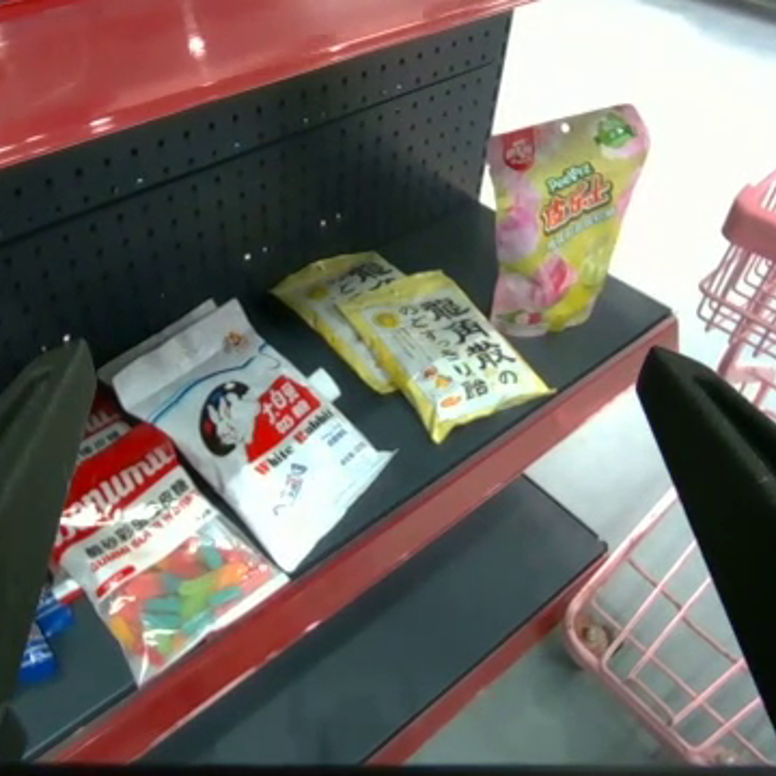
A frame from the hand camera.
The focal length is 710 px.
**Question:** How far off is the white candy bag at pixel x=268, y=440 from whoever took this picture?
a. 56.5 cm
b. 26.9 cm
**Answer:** a

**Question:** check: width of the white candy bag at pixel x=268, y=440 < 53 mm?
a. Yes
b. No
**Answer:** b

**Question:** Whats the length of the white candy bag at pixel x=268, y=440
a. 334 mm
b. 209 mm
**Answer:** b

